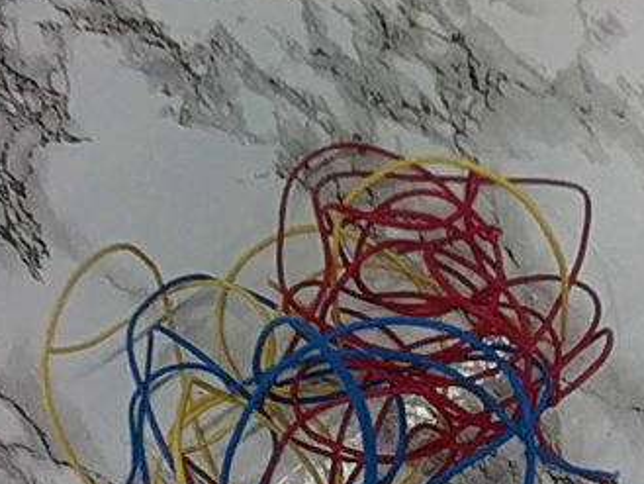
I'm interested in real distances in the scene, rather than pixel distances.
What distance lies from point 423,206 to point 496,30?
8.2 centimetres

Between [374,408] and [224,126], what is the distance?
0.388ft

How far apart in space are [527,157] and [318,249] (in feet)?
0.27

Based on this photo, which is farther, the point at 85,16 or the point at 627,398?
the point at 85,16

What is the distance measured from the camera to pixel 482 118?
244mm

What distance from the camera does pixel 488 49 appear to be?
25.2 cm

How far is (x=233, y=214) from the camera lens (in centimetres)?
24.2

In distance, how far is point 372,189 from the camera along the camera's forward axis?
0.782 feet

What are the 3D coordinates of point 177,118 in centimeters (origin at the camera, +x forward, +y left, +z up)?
(25.6, 5.7, 4.8)

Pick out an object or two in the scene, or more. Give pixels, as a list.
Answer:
- cables [382,361]

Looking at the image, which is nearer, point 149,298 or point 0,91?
point 149,298

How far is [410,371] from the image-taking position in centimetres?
21.5

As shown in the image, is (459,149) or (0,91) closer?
(459,149)

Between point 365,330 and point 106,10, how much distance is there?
18.0cm

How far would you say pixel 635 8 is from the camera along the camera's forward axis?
0.25 m

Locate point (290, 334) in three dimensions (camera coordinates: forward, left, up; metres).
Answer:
(0.226, 0.011, -0.031)

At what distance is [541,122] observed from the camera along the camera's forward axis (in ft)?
0.79

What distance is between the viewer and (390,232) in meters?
0.23
